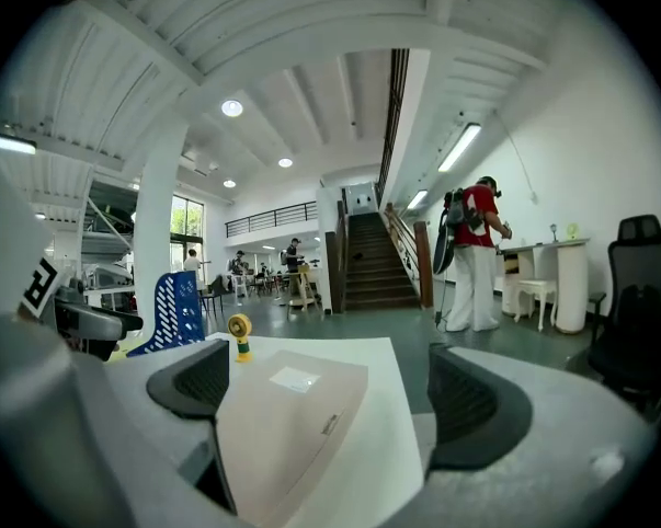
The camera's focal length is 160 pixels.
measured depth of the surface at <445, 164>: 2.21 meters
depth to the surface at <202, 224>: 6.52 meters
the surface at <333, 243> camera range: 2.58 meters
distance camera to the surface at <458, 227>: 1.21 meters
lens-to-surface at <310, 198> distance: 6.95 meters
